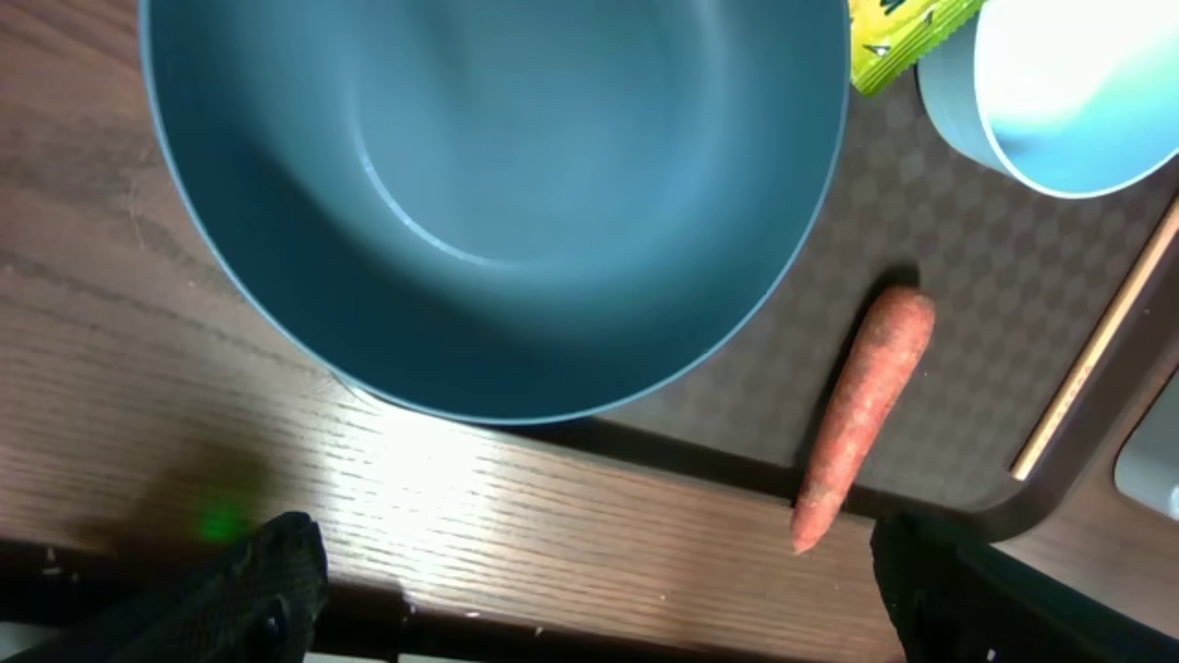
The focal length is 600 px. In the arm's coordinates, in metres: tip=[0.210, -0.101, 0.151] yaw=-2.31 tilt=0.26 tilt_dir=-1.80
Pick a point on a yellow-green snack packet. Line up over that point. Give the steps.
Yellow-green snack packet: at (903, 28)
Going straight down, the gripper lands at: (506, 298)
Offset right in the picture ≈ 0.135 m
Offset up in the picture ≈ 0.096 m
Picture right, in the arm's axes = (cos(yaw), sin(yaw)) = (cos(-2.31), sin(-2.31)) = (-0.674, -0.739)
Picture up, in the arm's axes = (-sin(yaw), cos(yaw)) = (0.739, -0.674)
Move = offset right * picture right + offset up * picture up = 0.135 * (-0.674, -0.739) + 0.096 * (0.739, -0.674) = (-0.020, -0.164) m
Goal = tip + move = (0.210, -0.101) + (-0.020, -0.164) = (0.190, -0.265) m
Length of the move = sqrt((-0.020)^2 + (-0.164)^2) = 0.165 m
Lined up before moving (within 0.02 m)? 0.165 >= 0.02, so no
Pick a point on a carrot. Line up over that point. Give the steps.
Carrot: at (894, 332)
Going straight down, the gripper lands at: (506, 298)
Offset right in the picture ≈ 0.166 m
Offset up in the picture ≈ -0.020 m
Picture right, in the arm's axes = (cos(yaw), sin(yaw)) = (cos(-2.31), sin(-2.31)) = (-0.674, -0.739)
Picture up, in the arm's axes = (-sin(yaw), cos(yaw)) = (0.739, -0.674)
Move = offset right * picture right + offset up * picture up = 0.166 * (-0.674, -0.739) + (-0.020) * (0.739, -0.674) = (-0.127, -0.109) m
Goal = tip + move = (0.210, -0.101) + (-0.127, -0.109) = (0.083, -0.210) m
Length of the move = sqrt((-0.127)^2 + (-0.109)^2) = 0.167 m
Lined up before moving (within 0.02 m)? 0.167 >= 0.02, so no
